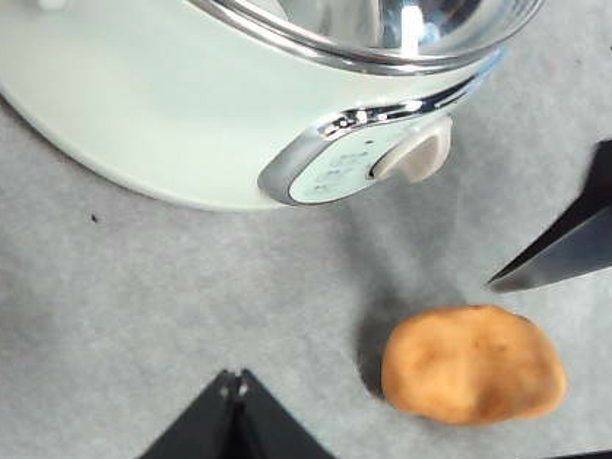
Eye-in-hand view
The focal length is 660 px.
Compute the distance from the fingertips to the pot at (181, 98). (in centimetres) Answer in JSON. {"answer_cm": 13.9}
